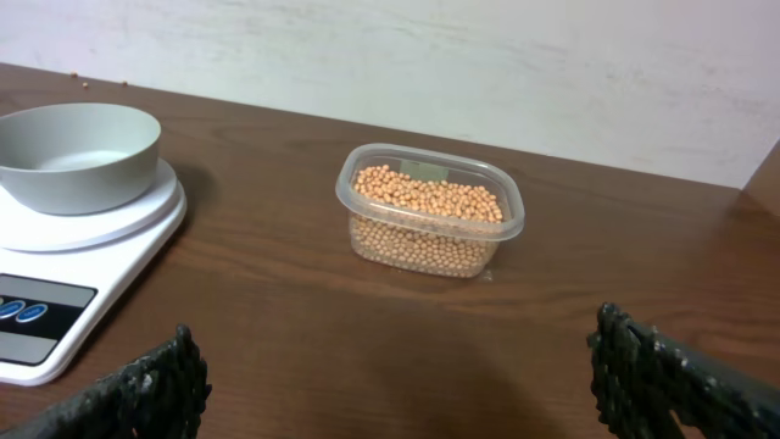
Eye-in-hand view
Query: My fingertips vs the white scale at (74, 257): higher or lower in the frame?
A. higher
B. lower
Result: B
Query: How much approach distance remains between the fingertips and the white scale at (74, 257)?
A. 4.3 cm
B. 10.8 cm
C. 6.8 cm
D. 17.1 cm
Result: D
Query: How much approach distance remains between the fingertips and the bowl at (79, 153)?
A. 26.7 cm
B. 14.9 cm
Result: A
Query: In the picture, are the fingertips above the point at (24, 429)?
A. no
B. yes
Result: B
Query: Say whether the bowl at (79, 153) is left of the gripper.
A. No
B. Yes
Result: B
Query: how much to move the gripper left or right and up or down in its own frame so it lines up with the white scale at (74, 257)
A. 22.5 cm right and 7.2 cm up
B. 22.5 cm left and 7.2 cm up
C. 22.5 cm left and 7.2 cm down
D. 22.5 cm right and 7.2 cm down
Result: C
